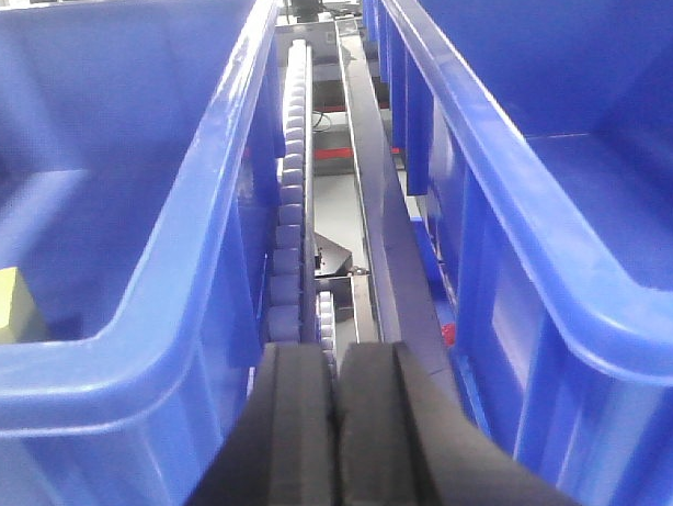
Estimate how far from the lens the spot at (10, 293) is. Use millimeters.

Looks like 317 mm.

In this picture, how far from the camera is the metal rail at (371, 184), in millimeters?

506 mm, roughly.

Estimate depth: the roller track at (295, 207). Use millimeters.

503 mm or so.

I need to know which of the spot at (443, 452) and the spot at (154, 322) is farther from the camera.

That would be the spot at (154, 322).

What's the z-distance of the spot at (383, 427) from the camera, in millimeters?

About 88 mm from the camera.

